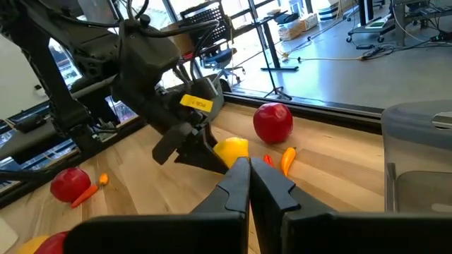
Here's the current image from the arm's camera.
Operator: Gripper needs to go left or right to reach the red fruit at pixel (272, 119)? Reply in plain English.
Robot: In this image, the red fruit at pixel (272, 119) sits on the gripper's right.
Operator: Verify: TCP axis passes within 4 centimetres of the yellow fruit at pixel (231, 148). True or false?
Robot: false
Operator: Check whether the orange pepper at pixel (289, 154) sits less than 10 centimetres away from the jaw tips. True or false?
Robot: false
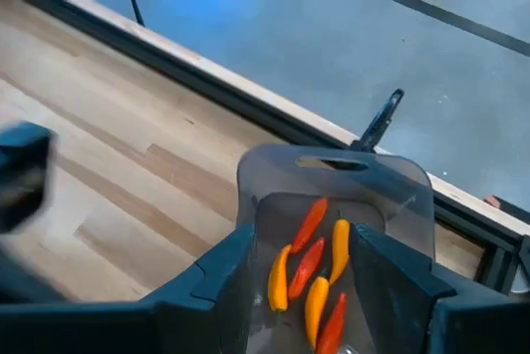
Operator: Gripper needs to go left or right to reach the small red pepper at pixel (329, 342)? Reply in plain English.
Robot: In this image, the small red pepper at pixel (329, 342) sits on the gripper's right.
Operator: Check whether the thin red pepper at pixel (311, 258) sits less than 7.8 centimetres away from the jaw tips. True or false?
Robot: false
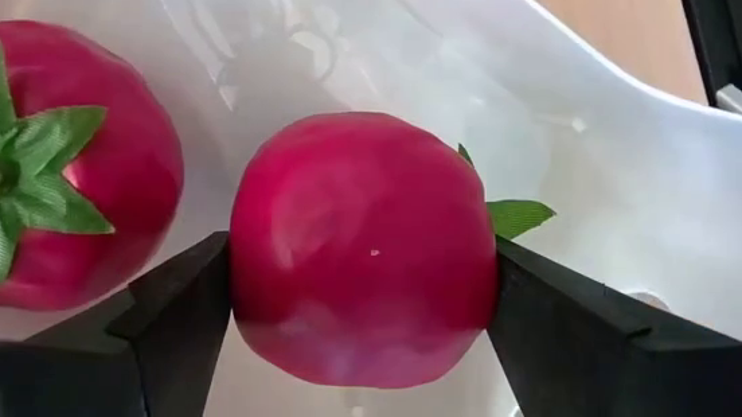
Operator: Gripper needs to go left or right to reach the white rounded plastic bin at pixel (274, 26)? Reply in plain English.
Robot: In this image, the white rounded plastic bin sits on the gripper's left.
Operator: Check whether the round red toy fruit at pixel (35, 170) sits less than 4 centimetres away from the jaw tips. True or false?
Robot: false
